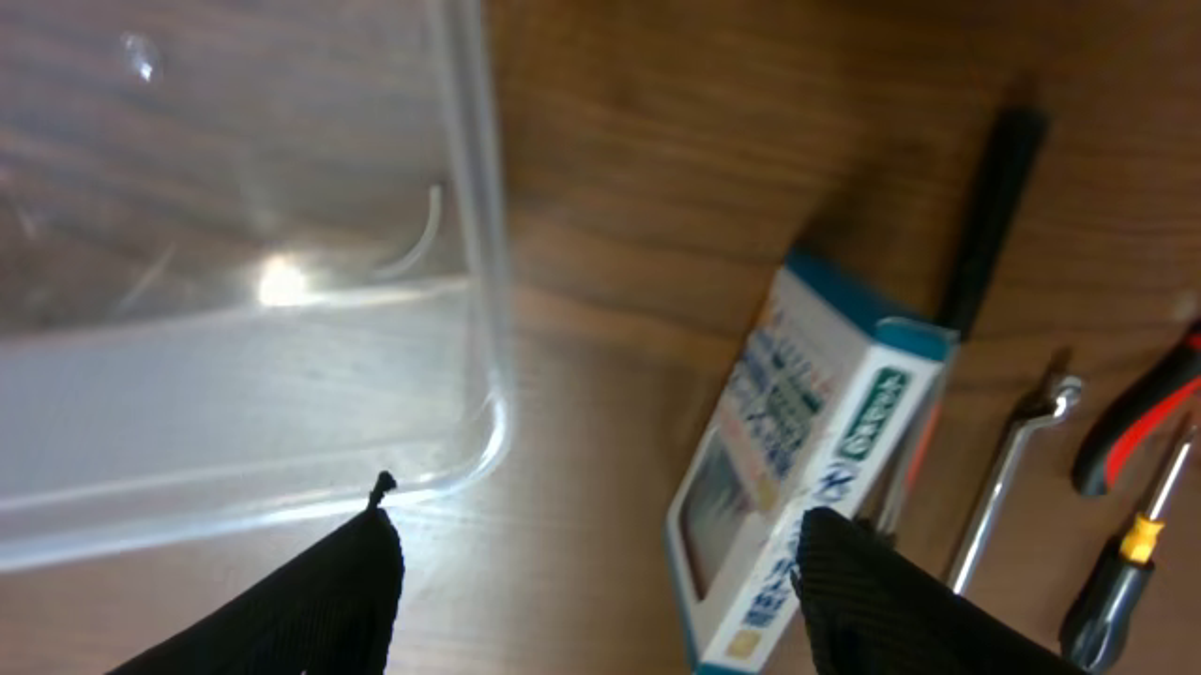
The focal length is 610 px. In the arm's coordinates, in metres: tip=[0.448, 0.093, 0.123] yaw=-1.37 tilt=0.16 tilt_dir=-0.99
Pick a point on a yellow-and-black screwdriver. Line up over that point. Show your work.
Yellow-and-black screwdriver: at (1094, 627)
Where the gripper would land: (540, 298)
Error right in the picture ≈ 0.279 m
Error up in the picture ≈ -0.184 m
Picture right, in the arm's axes = (cos(yaw), sin(yaw)) = (cos(-1.37), sin(-1.37)) = (0.199, -0.980)
Picture up, in the arm's axes = (-sin(yaw), cos(yaw)) = (0.980, 0.199)
Move = error right × picture right + error up × picture up = 0.279 × (0.199, -0.980) + (-0.184) × (0.980, 0.199) = (-0.125, -0.310) m
Goal = tip + move = (0.448, 0.093) + (-0.125, -0.310) = (0.323, -0.217) m
Length of the move = √((-0.125)² + (-0.310)²) = 0.334 m
Lined up to begin with (within 0.02 m)? 0.334 ≥ 0.02, so no
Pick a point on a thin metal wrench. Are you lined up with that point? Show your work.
Thin metal wrench: at (1048, 404)
Where the gripper would land: (540, 298)
Error right in the picture ≈ 0.213 m
Error up in the picture ≈ -0.052 m
Picture right, in the arm's axes = (cos(yaw), sin(yaw)) = (cos(-1.37), sin(-1.37)) = (0.199, -0.980)
Picture up, in the arm's axes = (-sin(yaw), cos(yaw)) = (0.980, 0.199)
Move = error right × picture right + error up × picture up = 0.213 × (0.199, -0.980) + (-0.052) × (0.980, 0.199) = (-0.009, -0.219) m
Goal = tip + move = (0.448, 0.093) + (-0.009, -0.219) = (0.439, -0.126) m
Length of the move = √((-0.009)² + (-0.219)²) = 0.219 m
Lined up (within 0.02 m)? 0.219 ≥ 0.02, so no
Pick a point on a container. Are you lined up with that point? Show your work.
Container: at (256, 280)
Where the gripper would land: (540, 298)
Error right in the picture ≈ -0.095 m
Error up in the picture ≈ 0.009 m
Picture right, in the arm's axes = (cos(yaw), sin(yaw)) = (cos(-1.37), sin(-1.37)) = (0.199, -0.980)
Picture up, in the arm's axes = (-sin(yaw), cos(yaw)) = (0.980, 0.199)
Move = error right × picture right + error up × picture up = -0.095 × (0.199, -0.980) + 0.009 × (0.980, 0.199) = (-0.010, 0.095) m
Goal = tip + move = (0.448, 0.093) + (-0.010, 0.095) = (0.438, 0.188) m
Length of the move = √((-0.010)² + 0.095²) = 0.096 m
Lined up (within 0.02 m)? 0.096 ≥ 0.02, so no
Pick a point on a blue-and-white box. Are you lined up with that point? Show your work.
Blue-and-white box: at (839, 359)
Where the gripper would land: (540, 298)
Error right in the picture ≈ 0.077 m
Error up in the picture ≈ 0.002 m
Picture right, in the arm's axes = (cos(yaw), sin(yaw)) = (cos(-1.37), sin(-1.37)) = (0.199, -0.980)
Picture up, in the arm's axes = (-sin(yaw), cos(yaw)) = (0.980, 0.199)
Move = error right × picture right + error up × picture up = 0.077 × (0.199, -0.980) + 0.002 × (0.980, 0.199) = (0.017, -0.075) m
Goal = tip + move = (0.448, 0.093) + (0.017, -0.075) = (0.465, 0.018) m
Length of the move = √(0.017² + (-0.075)²) = 0.077 m
Lined up (within 0.02 m)? 0.077 ≥ 0.02, so no
